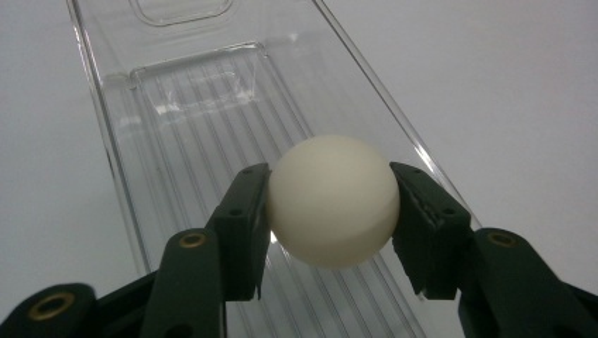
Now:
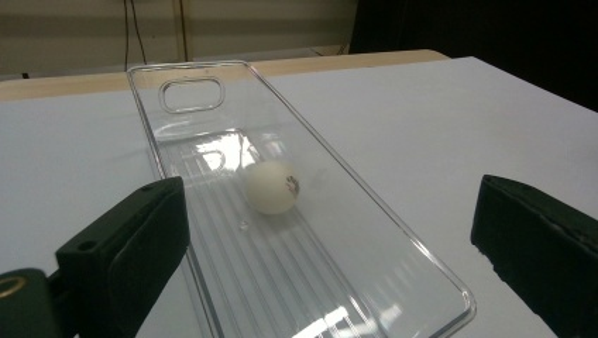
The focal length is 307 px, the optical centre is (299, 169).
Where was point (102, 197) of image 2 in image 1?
[73, 169]
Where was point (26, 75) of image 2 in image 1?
out of view
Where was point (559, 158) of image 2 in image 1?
out of view
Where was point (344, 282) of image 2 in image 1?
[403, 300]
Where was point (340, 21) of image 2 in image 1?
out of view
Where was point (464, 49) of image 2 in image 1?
out of view
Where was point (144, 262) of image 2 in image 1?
on the gripper
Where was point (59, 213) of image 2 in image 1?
[18, 196]
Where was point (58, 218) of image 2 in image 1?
[17, 205]
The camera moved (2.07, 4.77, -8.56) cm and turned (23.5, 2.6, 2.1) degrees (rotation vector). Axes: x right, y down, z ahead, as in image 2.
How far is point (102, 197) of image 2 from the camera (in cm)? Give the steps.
Same point in image 1: (73, 169)
Lens distortion: small
With the camera's turn undone = (73, 169) rotated by (-23.5, -2.6, -2.1) degrees = (29, 315)
Shift in y = 315 − 197 = 118 px
Pixels from centre = 315 − 169 = 146 px
Depth = (focal length × move down − pixels from centre × move ahead) ÷ shift = (307 × 4.77 − 146 × (-8.56)) ÷ 118 = (1464.39 − (-1249.76)) ÷ 118 = 2714.15 ÷ 118 = 23.0 cm
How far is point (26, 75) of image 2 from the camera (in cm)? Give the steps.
Same point in image 1: out of view, so can't triangulate
Depth ≈ 120.8 cm
